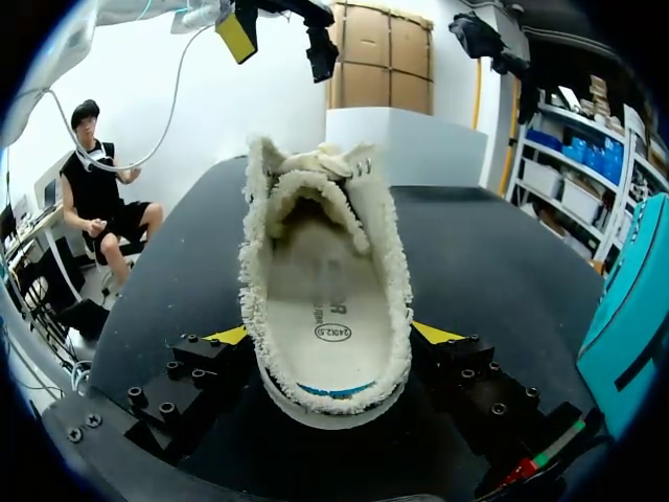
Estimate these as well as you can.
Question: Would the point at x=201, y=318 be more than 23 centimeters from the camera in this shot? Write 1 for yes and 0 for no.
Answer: 0

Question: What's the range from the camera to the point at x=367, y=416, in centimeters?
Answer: 7.2 centimeters

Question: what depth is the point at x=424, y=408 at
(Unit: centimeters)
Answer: 8.7 centimeters

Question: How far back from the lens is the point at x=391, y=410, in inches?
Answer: 3.5 inches

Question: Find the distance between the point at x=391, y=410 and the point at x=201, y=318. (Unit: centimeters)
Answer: 13.2 centimeters

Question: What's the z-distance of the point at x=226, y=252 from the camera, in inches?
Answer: 7.6 inches

